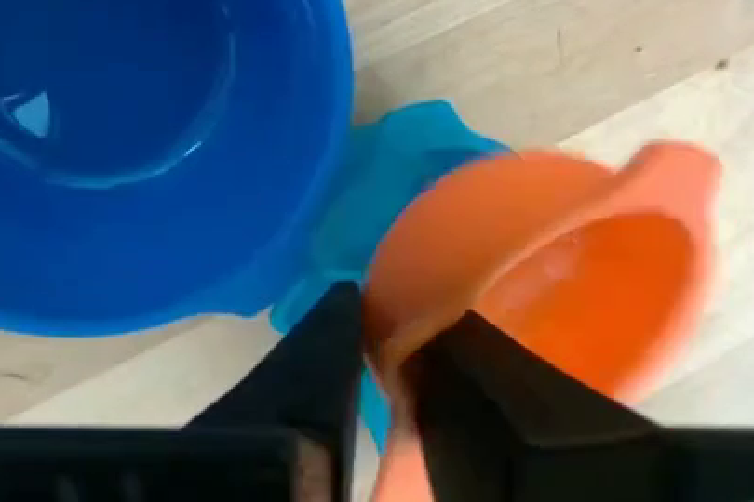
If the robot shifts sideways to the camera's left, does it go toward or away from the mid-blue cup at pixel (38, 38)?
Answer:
toward
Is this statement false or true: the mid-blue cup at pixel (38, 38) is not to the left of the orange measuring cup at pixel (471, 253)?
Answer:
false
